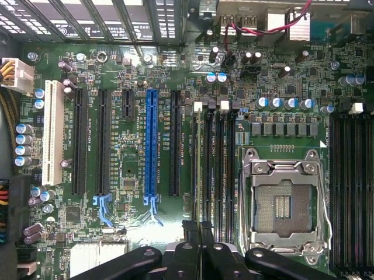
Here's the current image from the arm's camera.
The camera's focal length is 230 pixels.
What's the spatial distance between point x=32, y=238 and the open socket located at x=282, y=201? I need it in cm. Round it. 21 cm or so.
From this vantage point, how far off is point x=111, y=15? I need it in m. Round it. Looks like 0.16 m.
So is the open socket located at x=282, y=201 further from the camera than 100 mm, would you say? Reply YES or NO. YES
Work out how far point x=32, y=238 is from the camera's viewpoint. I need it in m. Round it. I'd say 0.19 m.
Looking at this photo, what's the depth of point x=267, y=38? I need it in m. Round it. Roughly 0.19 m from the viewpoint.
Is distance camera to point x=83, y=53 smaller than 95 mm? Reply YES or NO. NO
